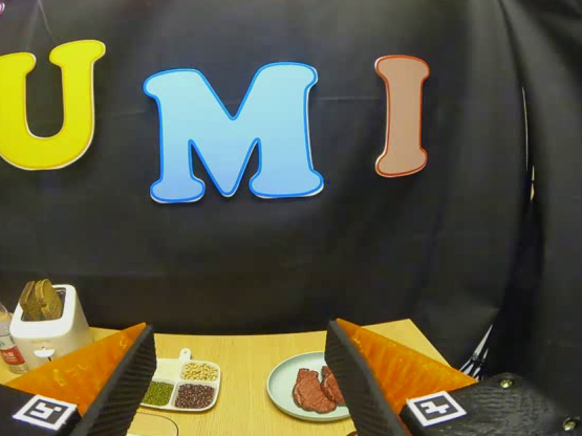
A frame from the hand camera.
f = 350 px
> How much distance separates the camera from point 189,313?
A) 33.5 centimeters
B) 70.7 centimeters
B
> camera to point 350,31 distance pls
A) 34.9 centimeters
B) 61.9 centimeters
B
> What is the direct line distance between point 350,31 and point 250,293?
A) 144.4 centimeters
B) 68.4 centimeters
B
